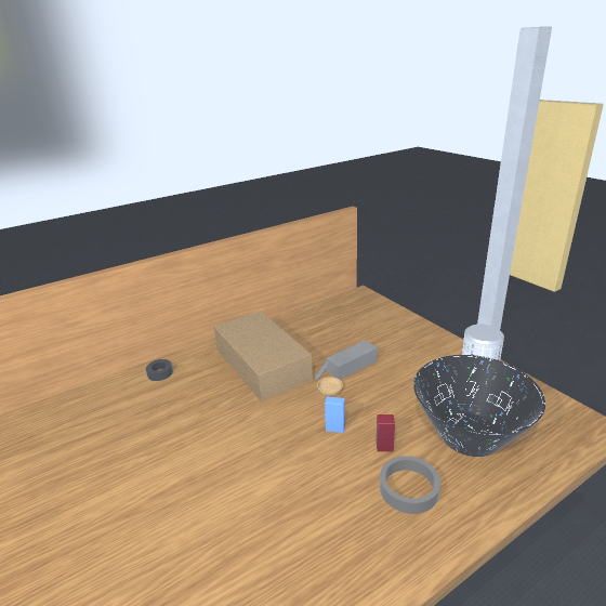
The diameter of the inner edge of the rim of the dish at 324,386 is 5.0 centimeters.
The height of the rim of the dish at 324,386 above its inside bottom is 1.1 centimeters.
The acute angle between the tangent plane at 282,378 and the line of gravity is 0 degrees.
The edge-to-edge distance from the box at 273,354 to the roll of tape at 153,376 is 11.4 centimeters.
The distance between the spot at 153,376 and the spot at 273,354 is 27.2 centimeters.
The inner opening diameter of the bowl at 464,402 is 20.4 centimeters.
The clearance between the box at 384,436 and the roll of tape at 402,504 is 3.4 centimeters.
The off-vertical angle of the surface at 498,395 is 28 degrees.
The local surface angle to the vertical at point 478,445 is 28 degrees.
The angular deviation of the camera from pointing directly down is 62 degrees.
